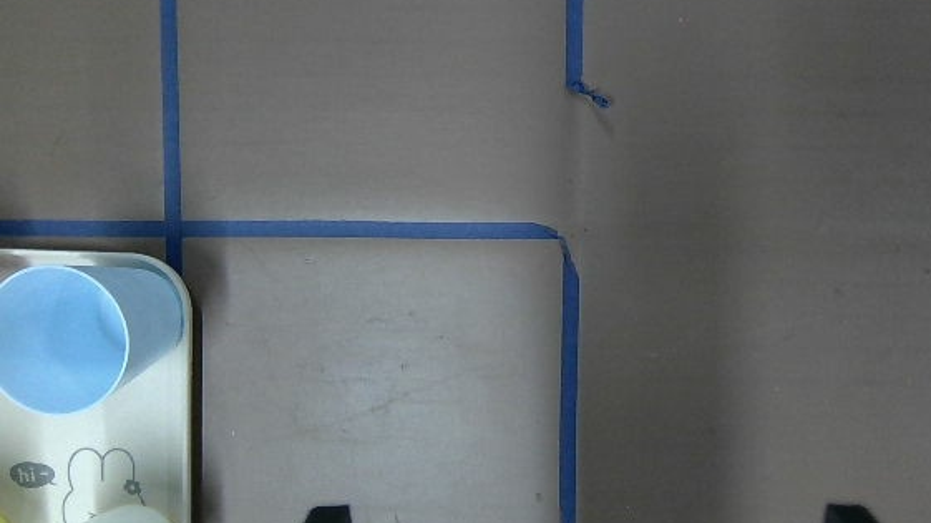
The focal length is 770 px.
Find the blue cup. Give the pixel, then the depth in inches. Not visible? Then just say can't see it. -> [58, 339], 17.0 inches
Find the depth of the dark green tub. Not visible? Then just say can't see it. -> can't see it
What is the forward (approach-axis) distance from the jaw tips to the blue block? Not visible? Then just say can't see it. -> can't see it
